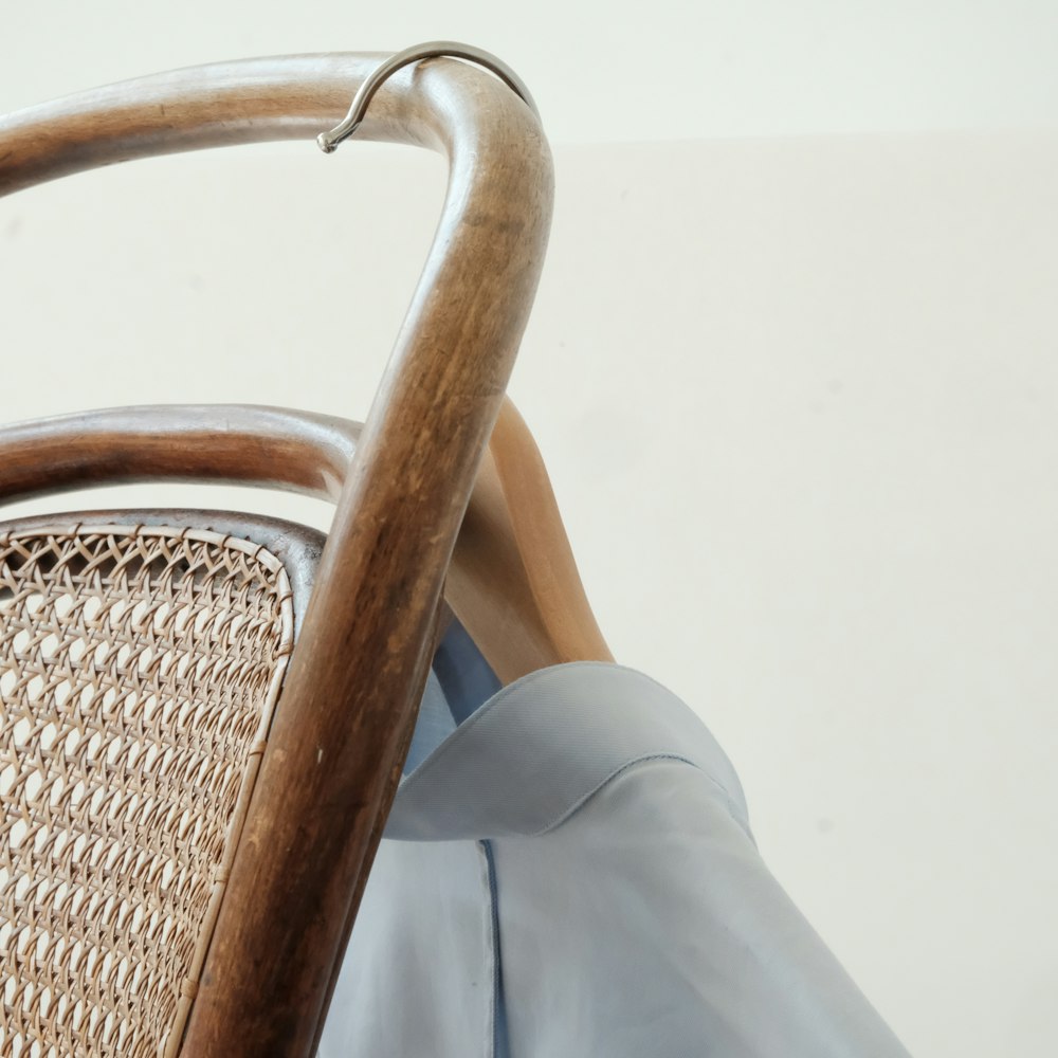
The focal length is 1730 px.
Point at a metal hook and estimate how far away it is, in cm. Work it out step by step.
Location: (407, 59)
Edges: (316, 138), (500, 59)
Size in the image = √((500 - 316)² + (138 - 59)²) = 200 px
Actual size ≈ 4.4 cm
Depth = focal length · actual size / size in the image = 1730 · 4.4 / 200 = 38.1 cm
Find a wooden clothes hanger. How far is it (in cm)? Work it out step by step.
Location: (507, 496)
Edges: (417, 47), (539, 666)
Size in the image = √((539 - 417)² + (666 - 47)²) = 631 px
Actual size ≈ 16.8 cm
Depth = focal length · actual size / size in the image = 1730 · 16.8 / 631 = 46.1 cm
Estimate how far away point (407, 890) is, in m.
0.547
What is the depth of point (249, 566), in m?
0.407
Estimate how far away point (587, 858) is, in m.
0.430
